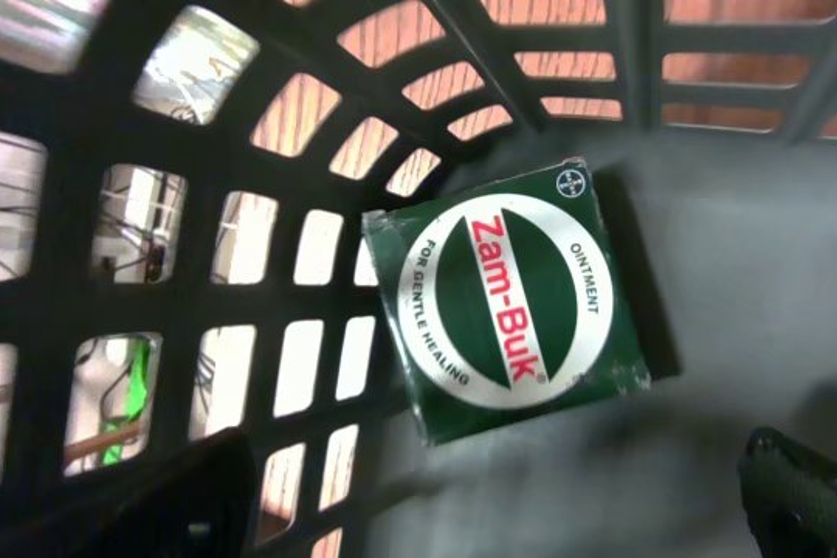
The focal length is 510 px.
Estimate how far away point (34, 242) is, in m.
0.077
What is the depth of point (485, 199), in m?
0.133
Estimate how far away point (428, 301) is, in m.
0.130
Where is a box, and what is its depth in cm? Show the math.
Pixel: (507, 309)
Edge pixels: (476, 190), (536, 416)
Size in pixels = sqrt((536 - 476)**2 + (416 - 190)**2) = 234 px
True size ~ 6.0 cm
Depth = focal length * true size / size in pixels = 510 * 6.0 / 234 = 13.1 cm
